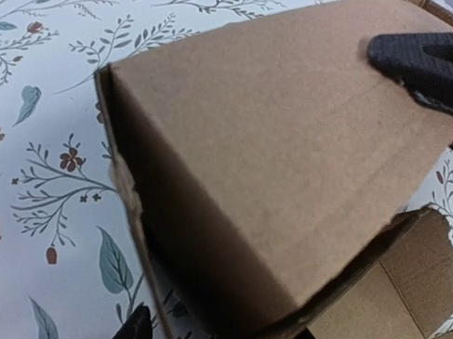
Input: How long is a straight line from the fingertips to the box near (270,151) in cm? Return JSON.
Output: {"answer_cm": 6.7}
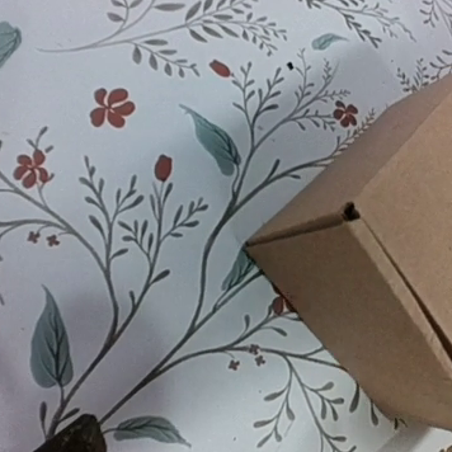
Input: How long is a straight line from the fingertips to the box near (424,259) in cm? Return JSON.
Output: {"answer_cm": 6.3}
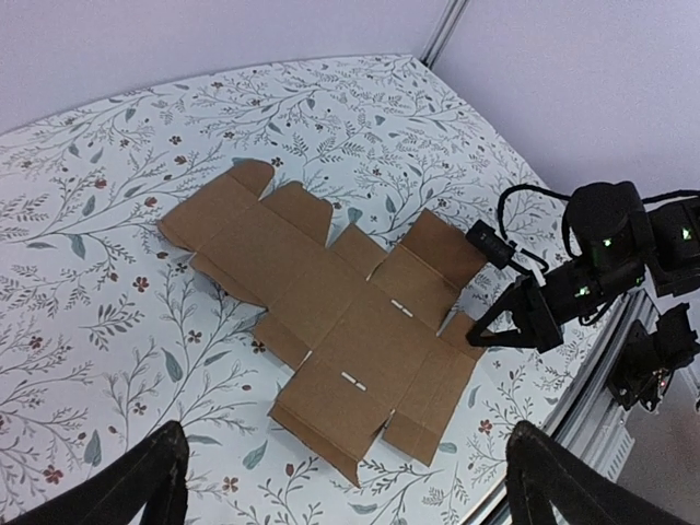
Input: How long is a straight line from the fingertips to the box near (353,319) in cm? Return JSON.
Output: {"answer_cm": 29.8}
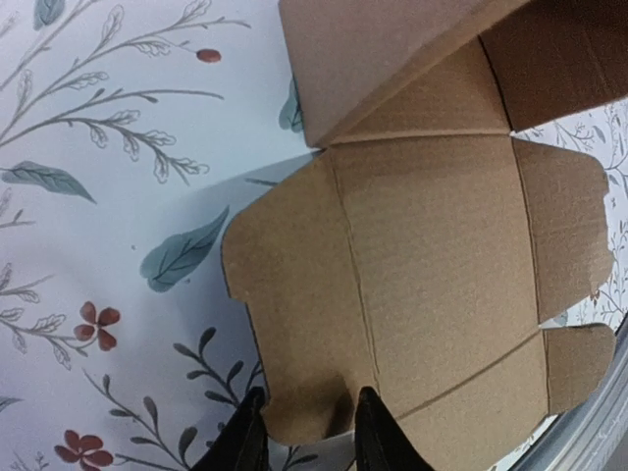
Input: How long is a straight line from the fingertips to the box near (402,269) in cm? Return JSON.
Output: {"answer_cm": 5.4}
